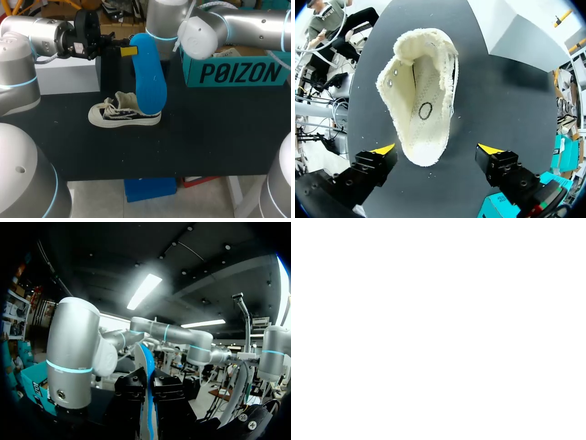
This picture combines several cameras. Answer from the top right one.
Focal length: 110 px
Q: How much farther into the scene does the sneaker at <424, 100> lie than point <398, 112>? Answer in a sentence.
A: Depth difference is 0.057 m.
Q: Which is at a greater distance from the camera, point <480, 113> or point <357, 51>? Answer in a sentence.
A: That would be point <357, 51>.
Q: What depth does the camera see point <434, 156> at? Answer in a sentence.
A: I'd say 0.151 m.
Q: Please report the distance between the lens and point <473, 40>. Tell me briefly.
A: Estimated at 0.225 m.
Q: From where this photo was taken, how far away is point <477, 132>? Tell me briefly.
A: 0.202 m from the camera.
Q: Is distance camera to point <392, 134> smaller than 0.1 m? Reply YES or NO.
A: NO.
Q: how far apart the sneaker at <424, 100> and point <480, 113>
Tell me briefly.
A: Roughly 0.114 m.
